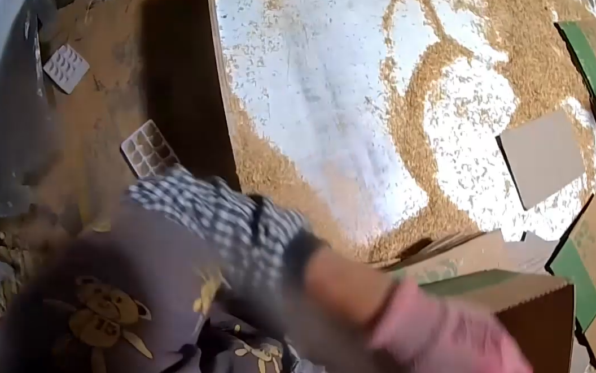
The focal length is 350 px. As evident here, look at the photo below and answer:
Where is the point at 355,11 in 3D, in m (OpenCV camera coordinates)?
(0.121, -0.382, 0.685)

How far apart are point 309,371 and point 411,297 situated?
0.343ft

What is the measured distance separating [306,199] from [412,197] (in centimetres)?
20.2

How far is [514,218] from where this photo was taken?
24.75 inches

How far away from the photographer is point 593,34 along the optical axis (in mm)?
680

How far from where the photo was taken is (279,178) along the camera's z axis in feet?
2.02

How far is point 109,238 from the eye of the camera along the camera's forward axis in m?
0.19

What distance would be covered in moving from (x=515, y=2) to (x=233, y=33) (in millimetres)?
735

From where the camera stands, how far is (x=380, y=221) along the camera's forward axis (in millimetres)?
626

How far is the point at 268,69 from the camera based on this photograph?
657 millimetres

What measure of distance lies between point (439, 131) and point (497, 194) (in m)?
0.19

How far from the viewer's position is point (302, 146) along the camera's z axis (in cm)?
64.0

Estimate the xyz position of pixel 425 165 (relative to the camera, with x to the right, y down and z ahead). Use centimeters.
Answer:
(24.5, -3.8, 63.9)

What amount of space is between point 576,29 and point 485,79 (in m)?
0.42

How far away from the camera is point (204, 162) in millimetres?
1235

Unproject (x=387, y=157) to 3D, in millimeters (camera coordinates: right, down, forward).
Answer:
(169, -54, 642)

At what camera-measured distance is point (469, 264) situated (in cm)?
48.3

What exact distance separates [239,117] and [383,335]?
0.51m
